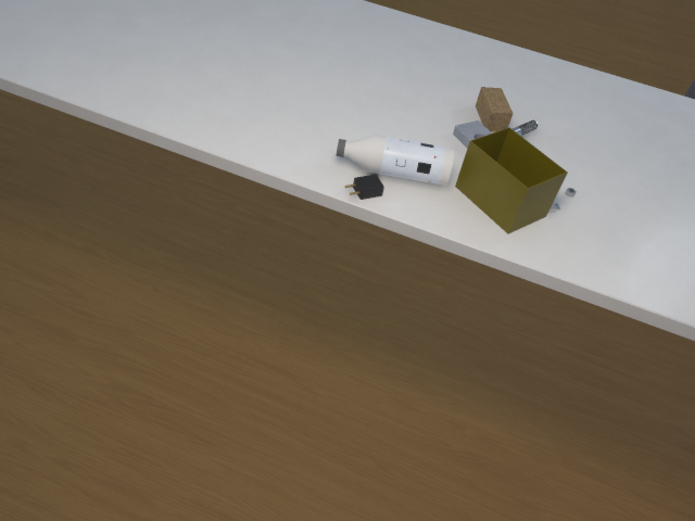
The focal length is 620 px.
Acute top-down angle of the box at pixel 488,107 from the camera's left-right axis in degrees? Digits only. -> 85
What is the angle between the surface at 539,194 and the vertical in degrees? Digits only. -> 0
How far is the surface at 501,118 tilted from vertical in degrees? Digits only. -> 1
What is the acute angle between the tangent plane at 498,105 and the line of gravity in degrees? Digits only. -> 90
